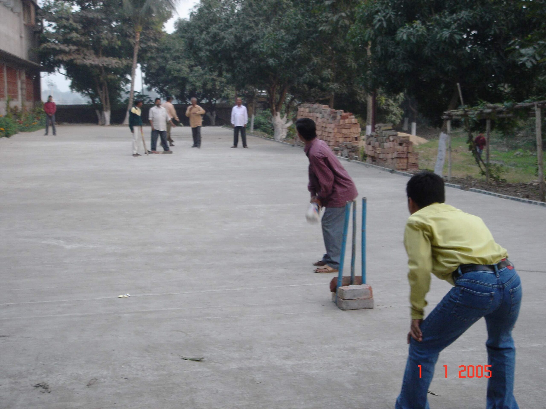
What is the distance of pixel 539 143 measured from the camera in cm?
991

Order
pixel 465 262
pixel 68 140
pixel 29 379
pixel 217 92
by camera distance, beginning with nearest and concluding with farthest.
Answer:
pixel 465 262 < pixel 29 379 < pixel 68 140 < pixel 217 92

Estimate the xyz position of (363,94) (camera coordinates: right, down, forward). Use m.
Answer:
(3.99, -4.86, 26.02)

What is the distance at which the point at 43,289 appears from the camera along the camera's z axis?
5.32 meters

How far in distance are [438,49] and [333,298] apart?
33.3 feet

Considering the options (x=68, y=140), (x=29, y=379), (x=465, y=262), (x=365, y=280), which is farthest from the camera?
(x=68, y=140)

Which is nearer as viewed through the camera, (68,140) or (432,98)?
(432,98)

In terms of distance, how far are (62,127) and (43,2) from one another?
28.3ft

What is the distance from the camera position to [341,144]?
1767 centimetres

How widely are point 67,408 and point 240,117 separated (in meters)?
16.7

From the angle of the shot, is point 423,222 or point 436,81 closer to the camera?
point 423,222

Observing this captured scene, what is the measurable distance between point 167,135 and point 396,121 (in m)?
15.6

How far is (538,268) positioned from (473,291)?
3830 millimetres

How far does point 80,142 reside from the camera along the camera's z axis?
22609 mm

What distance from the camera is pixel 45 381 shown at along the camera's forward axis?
3465 millimetres

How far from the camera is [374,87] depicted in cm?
1628

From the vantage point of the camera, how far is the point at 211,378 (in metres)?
3.51

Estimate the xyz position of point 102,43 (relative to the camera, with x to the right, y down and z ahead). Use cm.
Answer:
(-1064, -1009, 3675)

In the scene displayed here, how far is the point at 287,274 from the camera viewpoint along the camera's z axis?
584 centimetres

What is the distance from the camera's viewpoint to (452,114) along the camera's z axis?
12.2m

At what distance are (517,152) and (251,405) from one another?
2748cm

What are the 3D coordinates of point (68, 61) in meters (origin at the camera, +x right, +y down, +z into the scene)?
(-13.30, -9.32, 38.31)

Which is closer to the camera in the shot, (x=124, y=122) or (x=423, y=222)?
(x=423, y=222)
